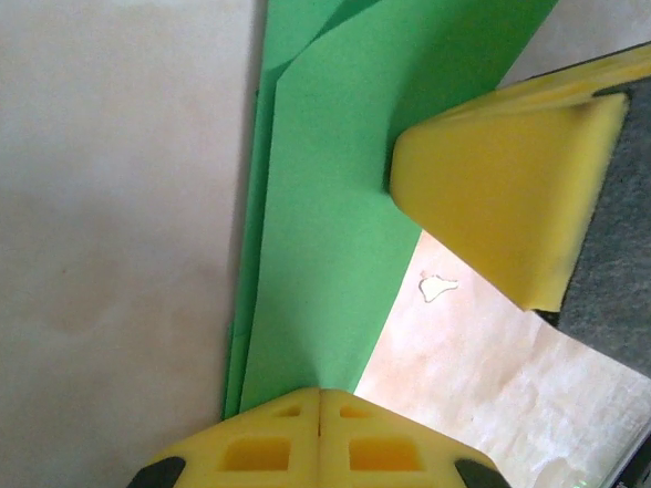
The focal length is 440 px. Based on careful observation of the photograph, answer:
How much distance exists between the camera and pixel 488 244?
7.2 cm

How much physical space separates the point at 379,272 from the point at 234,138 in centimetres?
4.3

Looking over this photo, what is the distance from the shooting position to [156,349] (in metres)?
0.068

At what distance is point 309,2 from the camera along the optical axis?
0.068 m

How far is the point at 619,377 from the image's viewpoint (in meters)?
0.250

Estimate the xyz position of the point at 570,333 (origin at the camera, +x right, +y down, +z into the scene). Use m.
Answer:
(0.039, 0.014, 0.069)

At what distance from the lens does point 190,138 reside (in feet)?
0.209

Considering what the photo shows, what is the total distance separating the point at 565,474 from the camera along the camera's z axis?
22.9 centimetres

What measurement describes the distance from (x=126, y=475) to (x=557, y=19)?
14.5 cm

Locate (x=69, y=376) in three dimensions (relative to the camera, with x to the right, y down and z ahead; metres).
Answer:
(-0.037, 0.019, 0.060)

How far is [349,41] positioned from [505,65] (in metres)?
0.049

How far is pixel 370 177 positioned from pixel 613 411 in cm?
26.5

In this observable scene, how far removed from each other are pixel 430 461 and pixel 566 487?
0.767 feet

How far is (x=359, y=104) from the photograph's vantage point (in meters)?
0.079

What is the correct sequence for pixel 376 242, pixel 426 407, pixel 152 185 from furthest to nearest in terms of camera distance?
pixel 426 407 → pixel 376 242 → pixel 152 185

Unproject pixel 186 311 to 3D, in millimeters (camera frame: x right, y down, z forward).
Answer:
(-23, 11, 70)

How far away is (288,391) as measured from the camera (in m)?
0.086

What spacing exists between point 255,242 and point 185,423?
34 mm

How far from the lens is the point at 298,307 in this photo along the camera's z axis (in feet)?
0.270

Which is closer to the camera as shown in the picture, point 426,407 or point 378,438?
point 378,438

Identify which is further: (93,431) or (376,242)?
(376,242)

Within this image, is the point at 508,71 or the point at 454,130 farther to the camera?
the point at 508,71

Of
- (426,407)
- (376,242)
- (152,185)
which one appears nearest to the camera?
(152,185)
